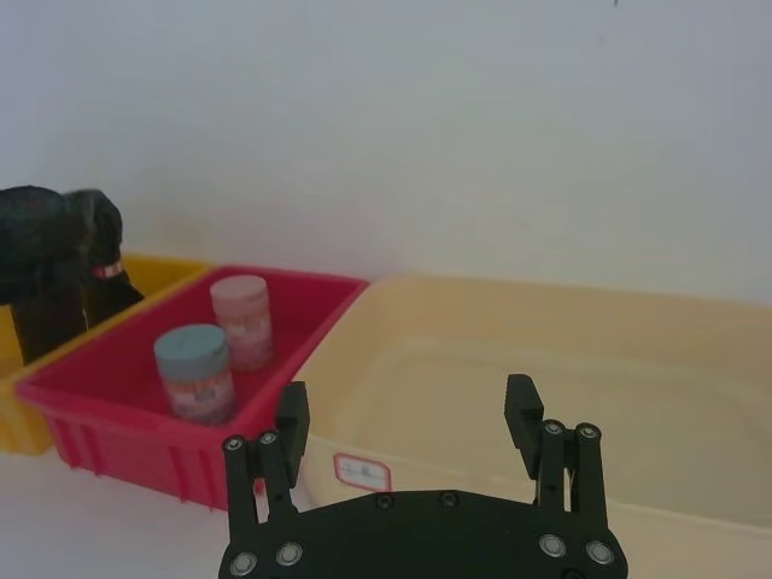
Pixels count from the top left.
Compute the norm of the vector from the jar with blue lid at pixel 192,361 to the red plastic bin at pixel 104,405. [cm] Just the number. 5.8
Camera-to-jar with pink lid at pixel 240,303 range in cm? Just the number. 41.6
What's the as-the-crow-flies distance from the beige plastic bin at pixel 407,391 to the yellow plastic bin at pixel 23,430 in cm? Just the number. 29.3
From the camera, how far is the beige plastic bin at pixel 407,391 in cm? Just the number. 42.1
